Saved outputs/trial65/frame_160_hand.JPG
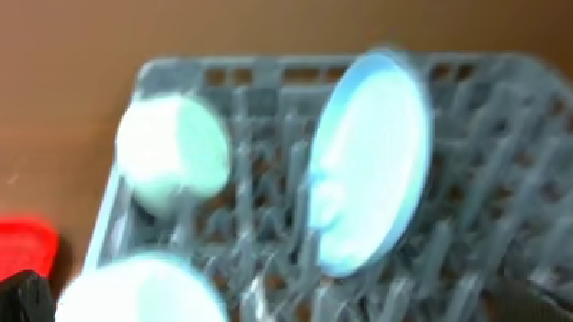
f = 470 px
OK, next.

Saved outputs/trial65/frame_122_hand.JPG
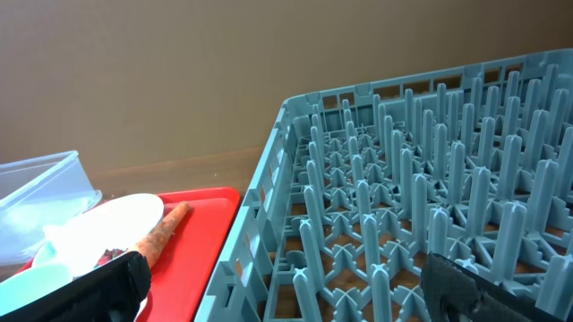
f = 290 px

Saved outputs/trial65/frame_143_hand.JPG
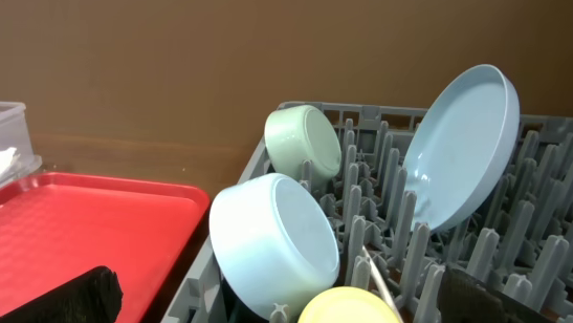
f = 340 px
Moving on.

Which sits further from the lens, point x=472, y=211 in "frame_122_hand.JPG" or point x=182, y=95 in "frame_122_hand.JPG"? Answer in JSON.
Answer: {"value": "point x=182, y=95 in \"frame_122_hand.JPG\""}
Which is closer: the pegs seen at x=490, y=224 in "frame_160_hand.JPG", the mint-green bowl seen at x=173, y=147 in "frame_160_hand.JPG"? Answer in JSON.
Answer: {"value": "mint-green bowl"}
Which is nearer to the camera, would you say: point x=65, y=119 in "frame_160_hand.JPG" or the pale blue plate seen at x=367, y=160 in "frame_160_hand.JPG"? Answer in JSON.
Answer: {"value": "pale blue plate seen at x=367, y=160 in \"frame_160_hand.JPG\""}
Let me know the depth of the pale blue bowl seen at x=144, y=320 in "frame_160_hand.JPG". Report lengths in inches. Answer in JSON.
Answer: {"value_in": 10.8}
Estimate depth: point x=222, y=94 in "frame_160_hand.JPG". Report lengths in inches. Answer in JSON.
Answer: {"value_in": 22.7}
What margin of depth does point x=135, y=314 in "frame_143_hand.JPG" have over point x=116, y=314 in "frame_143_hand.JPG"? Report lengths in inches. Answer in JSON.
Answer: {"value_in": 8.3}
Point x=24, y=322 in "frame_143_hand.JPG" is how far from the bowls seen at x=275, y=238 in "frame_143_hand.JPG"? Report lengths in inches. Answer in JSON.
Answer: {"value_in": 7.0}
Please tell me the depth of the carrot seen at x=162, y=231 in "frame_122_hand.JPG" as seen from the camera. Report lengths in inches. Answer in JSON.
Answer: {"value_in": 15.7}
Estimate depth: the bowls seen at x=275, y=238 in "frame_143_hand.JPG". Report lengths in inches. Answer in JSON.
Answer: {"value_in": 9.1}
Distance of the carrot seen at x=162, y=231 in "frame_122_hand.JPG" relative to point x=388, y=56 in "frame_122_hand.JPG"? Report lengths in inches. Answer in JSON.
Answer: {"value_in": 19.0}
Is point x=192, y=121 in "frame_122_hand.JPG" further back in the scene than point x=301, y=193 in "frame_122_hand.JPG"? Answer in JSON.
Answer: {"value": true}
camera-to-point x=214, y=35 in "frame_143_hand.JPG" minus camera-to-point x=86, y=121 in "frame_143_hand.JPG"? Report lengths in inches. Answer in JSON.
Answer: {"value_in": -3.8}
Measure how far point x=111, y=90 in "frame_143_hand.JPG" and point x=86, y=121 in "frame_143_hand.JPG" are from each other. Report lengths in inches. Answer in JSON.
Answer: {"value_in": 3.7}
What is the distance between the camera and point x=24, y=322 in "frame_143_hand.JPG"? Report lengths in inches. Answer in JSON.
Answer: {"value_in": 2.4}
